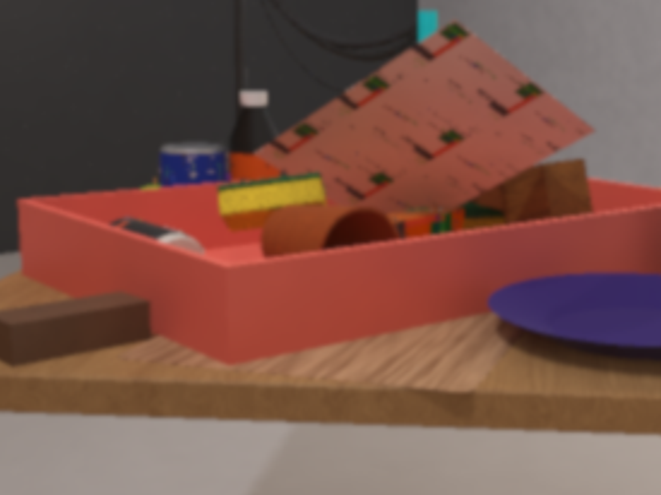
What depth would a depth sensor at the camera report for the sponge @ 268,198? (Unit: mm) Just the number. 1118
Please tell me the depth of the point at 448,205 as seen from the camera. (Unit: mm) Just the number. 1292
please estimate depth for the block @ 66,327
(Unit: mm) Just the number. 905
